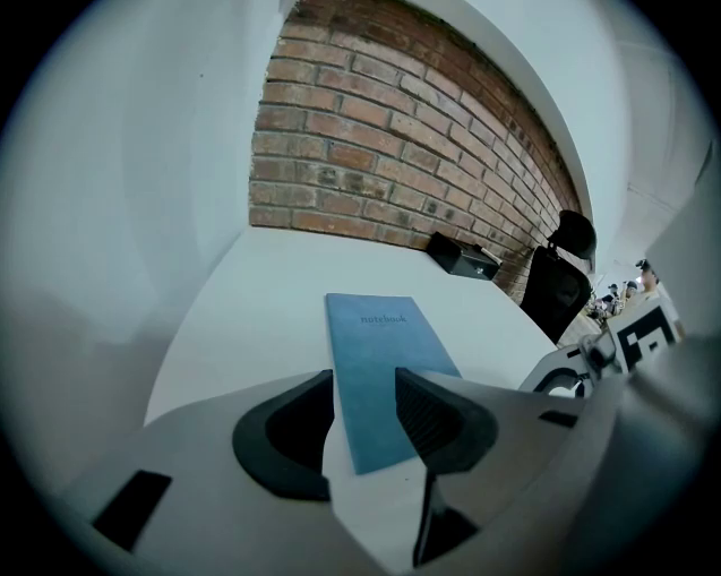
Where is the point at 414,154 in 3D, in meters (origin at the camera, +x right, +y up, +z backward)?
(0.143, 0.354, -0.373)

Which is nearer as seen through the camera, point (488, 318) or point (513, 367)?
point (513, 367)

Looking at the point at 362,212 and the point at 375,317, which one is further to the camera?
the point at 362,212

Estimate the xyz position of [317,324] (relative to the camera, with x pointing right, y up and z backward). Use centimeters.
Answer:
(-5.4, -4.6, -21.1)

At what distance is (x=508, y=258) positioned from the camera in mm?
737

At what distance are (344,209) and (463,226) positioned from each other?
43.5 centimetres

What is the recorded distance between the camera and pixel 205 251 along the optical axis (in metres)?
0.226

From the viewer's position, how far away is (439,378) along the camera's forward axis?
8.1cm

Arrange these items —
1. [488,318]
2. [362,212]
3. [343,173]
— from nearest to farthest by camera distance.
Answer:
1. [488,318]
2. [343,173]
3. [362,212]

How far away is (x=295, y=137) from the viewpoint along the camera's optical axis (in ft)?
0.969

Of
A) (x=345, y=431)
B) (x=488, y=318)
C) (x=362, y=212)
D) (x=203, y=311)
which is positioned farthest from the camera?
(x=362, y=212)

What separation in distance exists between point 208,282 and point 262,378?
176 millimetres

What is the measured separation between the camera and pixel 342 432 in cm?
12.2

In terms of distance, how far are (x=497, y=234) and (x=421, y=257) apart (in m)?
0.444

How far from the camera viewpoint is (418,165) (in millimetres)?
394

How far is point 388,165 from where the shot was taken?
1.253 ft

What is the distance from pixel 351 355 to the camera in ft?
0.590

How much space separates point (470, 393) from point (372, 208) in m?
0.468

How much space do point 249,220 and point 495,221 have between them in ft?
2.828

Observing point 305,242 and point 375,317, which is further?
point 305,242

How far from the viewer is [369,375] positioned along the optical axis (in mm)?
166

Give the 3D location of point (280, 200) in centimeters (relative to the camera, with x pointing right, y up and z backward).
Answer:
(-19.8, 21.4, -37.3)

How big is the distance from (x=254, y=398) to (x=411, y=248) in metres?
0.570
